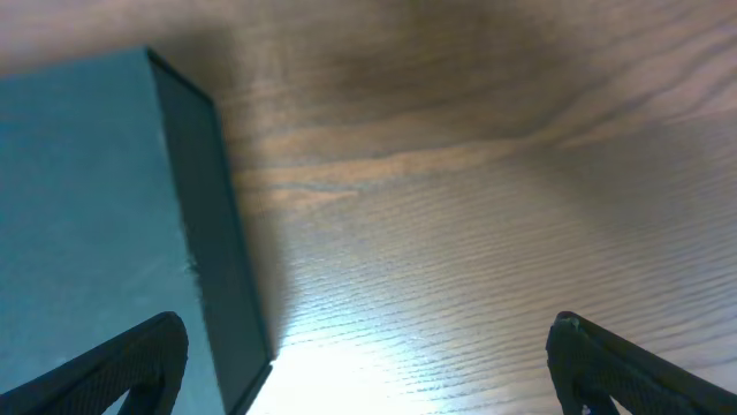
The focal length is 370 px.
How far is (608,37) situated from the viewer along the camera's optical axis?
25.7 centimetres

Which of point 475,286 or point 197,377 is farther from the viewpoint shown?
point 475,286

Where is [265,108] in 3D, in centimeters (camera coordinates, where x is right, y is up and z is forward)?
(-6.7, 6.6, 25.3)

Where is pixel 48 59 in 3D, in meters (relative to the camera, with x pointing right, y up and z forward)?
(-0.216, 0.100, 0.253)

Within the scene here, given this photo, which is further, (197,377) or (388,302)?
(388,302)

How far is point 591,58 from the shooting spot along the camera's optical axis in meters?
0.26

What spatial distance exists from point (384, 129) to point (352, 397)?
179 millimetres

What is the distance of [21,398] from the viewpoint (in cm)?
5.6

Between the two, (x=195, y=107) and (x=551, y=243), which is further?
(x=551, y=243)

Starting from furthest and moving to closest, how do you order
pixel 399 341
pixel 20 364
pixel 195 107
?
pixel 399 341 > pixel 195 107 > pixel 20 364

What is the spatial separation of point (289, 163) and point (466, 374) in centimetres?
18.4

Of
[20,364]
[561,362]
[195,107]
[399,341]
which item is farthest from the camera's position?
[399,341]

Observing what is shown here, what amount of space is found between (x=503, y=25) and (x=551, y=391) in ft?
0.82

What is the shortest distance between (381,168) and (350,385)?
0.477 feet

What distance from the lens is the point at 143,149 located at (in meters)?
0.17

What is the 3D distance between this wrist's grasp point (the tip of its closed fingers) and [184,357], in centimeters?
4.7

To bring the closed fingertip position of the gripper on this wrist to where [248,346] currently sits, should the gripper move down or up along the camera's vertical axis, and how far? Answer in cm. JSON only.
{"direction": "down", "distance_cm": 4.5}

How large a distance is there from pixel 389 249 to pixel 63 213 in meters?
0.17

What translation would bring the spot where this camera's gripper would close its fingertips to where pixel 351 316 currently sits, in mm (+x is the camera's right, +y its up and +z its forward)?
(-9, -39, 154)

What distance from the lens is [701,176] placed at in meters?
0.25

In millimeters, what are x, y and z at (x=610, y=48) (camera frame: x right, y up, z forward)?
(170, 109, 256)

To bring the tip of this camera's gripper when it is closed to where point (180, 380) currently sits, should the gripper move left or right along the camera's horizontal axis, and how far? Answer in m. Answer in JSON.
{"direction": "left", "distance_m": 0.046}

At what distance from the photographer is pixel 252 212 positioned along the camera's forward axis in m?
0.25

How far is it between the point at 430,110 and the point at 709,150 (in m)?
0.19

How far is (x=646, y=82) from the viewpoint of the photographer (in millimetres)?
256

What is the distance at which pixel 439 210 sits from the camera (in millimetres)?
252

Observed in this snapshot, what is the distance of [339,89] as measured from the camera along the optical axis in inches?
10.00
